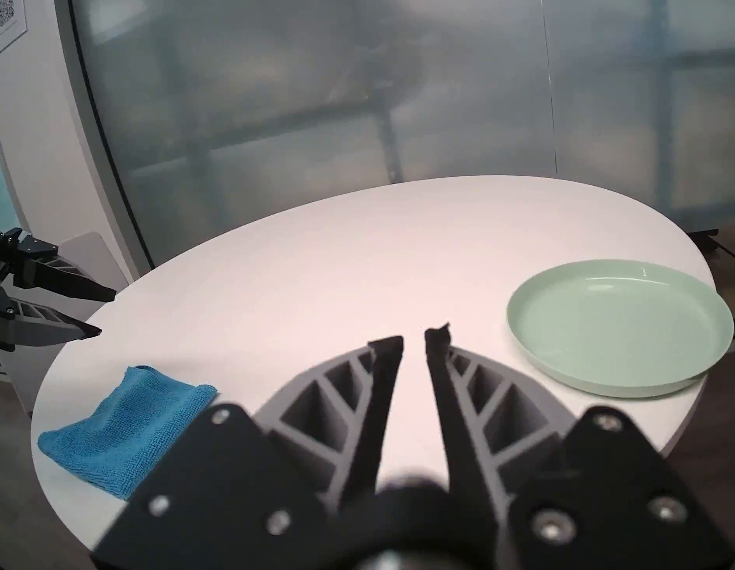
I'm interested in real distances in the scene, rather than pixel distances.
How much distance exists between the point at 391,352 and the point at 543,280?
31.2 cm

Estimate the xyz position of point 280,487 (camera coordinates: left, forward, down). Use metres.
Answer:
(0.015, 0.063, 0.033)

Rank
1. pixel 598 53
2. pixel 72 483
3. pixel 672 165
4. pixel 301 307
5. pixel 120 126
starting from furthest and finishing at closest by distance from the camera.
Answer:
pixel 120 126 > pixel 672 165 > pixel 598 53 > pixel 301 307 > pixel 72 483

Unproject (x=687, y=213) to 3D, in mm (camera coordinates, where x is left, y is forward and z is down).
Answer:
(-913, 911, -189)

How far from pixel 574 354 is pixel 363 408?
26.3cm

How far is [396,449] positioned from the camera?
0.865ft

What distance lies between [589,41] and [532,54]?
5.73 inches

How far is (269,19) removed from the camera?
906 mm

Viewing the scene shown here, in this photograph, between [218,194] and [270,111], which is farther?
[218,194]

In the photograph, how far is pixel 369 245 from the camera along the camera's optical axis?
61.7 cm

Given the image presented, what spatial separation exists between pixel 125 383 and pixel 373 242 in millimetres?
387

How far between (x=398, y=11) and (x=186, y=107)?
0.67 meters

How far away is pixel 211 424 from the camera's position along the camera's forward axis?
0.259 feet

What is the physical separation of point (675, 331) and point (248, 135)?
1113mm

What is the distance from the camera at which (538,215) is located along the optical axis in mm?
562

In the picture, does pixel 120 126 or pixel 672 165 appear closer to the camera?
pixel 672 165

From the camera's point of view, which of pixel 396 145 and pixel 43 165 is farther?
pixel 43 165

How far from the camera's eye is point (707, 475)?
2.445 feet

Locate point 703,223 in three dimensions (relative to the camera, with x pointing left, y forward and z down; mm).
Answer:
(-972, 912, -161)

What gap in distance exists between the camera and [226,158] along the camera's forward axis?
112.4 centimetres

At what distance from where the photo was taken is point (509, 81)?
0.86 metres

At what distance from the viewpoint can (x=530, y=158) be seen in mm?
941

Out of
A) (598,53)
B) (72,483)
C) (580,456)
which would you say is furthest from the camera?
(598,53)
